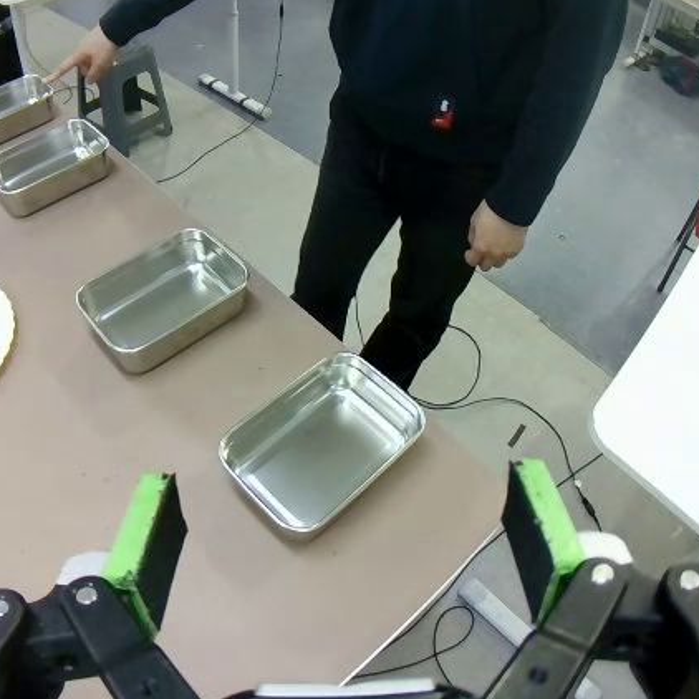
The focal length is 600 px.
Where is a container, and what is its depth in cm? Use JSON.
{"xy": [305, 454], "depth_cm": 60.2}
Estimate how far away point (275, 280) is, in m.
1.996
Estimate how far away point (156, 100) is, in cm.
241.2
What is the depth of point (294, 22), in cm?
336.1
